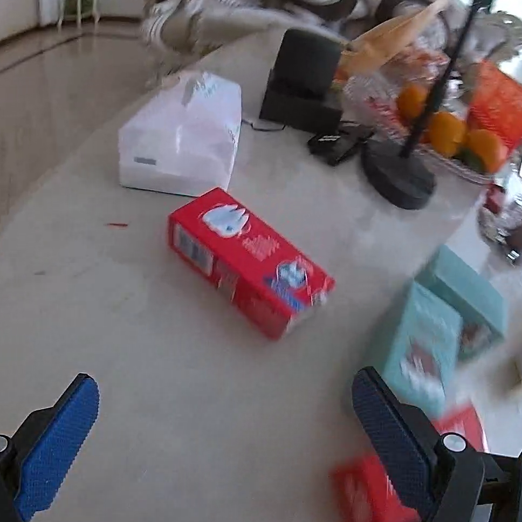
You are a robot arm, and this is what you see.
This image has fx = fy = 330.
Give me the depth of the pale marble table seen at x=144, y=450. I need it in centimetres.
16.0
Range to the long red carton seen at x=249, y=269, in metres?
0.194
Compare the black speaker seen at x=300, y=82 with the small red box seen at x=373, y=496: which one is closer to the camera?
small red box
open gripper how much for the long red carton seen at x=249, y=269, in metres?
0.054
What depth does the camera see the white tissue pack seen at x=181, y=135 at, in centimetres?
22.9
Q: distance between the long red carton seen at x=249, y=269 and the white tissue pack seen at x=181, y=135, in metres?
0.119
